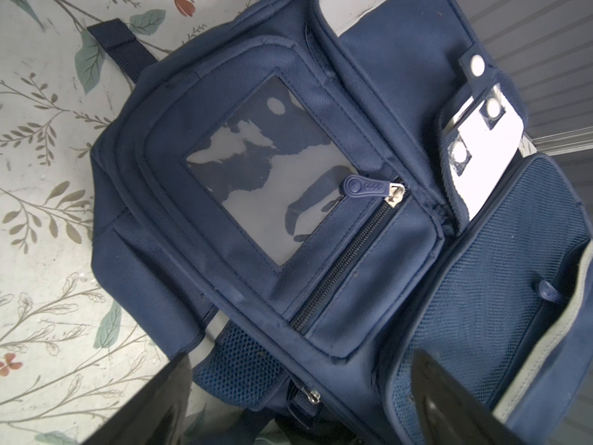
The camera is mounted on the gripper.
(1) What is the depth separation between the surface at (248,97) and the surface at (164,29), the farther of the two (mm)?
Solution: The surface at (164,29) sits 50 mm further back.
(2) Kindly provide the distance between the surface at (26,254) and the surface at (245,339). I need it in mm.
Solution: Estimated: 150 mm.
(3) How far off is the surface at (55,90) from whoever took this picture (mm)?
Solution: Around 166 mm.
(4) How far is the surface at (100,125) from the surface at (164,29) (mm)?
Solution: 89 mm
(5) Guess how far the surface at (26,254) is from the lens. I need it in mm.
Solution: About 158 mm from the camera.
(6) how far is it the surface at (248,97) to the surface at (55,90)
I need it in mm.
Solution: They're about 132 mm apart.
(7) What is the distance between the camera and the surface at (100,125) (mm)?
Solution: It's roughly 178 mm from the lens.
(8) distance camera the surface at (245,339)
I need it in mm.
Solution: Roughly 191 mm from the viewpoint.
